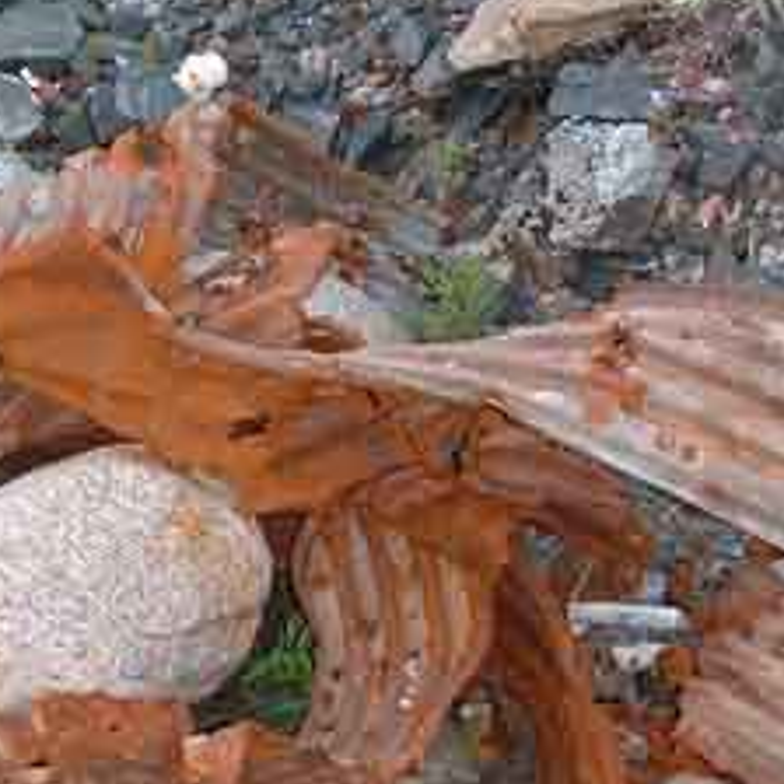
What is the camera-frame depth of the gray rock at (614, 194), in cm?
585.2
